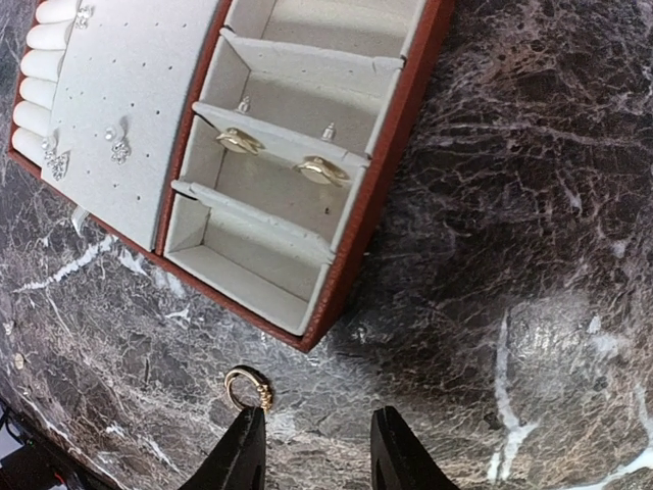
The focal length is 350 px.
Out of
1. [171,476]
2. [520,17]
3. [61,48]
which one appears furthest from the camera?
[171,476]

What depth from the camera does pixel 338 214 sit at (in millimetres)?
103

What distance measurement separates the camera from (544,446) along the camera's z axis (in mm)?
93

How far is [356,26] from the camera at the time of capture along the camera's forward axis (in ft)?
0.28

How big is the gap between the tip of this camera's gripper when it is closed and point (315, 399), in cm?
3.0

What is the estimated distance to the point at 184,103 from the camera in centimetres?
9.3

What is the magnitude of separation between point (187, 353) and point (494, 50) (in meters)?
0.16

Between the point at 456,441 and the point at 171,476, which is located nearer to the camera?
the point at 456,441

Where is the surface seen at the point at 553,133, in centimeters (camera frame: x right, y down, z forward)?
(6.6, -3.1, 7.9)

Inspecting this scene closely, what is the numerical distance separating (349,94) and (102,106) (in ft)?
0.30

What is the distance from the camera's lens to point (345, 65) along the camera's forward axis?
3.07 inches

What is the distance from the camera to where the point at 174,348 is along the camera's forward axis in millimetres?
146

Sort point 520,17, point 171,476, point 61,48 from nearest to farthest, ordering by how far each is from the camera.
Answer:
1. point 520,17
2. point 61,48
3. point 171,476

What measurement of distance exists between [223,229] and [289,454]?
0.10 meters

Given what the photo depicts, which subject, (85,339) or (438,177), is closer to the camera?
(438,177)

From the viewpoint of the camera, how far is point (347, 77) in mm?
83

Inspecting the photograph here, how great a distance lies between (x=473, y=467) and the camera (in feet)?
0.34

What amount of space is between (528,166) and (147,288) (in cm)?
15.5

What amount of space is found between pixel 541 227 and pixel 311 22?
8.9 centimetres

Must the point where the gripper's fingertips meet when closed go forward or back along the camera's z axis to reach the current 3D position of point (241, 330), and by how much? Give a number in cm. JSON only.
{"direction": "forward", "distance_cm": 3.6}

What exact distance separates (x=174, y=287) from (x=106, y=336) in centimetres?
7.4

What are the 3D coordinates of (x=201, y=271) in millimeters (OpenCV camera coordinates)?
(-36, 8, 104)

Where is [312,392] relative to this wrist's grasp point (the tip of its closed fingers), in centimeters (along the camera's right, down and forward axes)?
(-0.2, 0.3, 2.9)

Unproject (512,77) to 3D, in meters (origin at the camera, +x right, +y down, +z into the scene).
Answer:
(0.055, -0.047, 0.080)

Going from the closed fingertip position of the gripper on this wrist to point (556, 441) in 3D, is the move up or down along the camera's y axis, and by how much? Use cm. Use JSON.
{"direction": "down", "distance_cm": 1.8}

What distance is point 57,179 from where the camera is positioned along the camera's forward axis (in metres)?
0.12
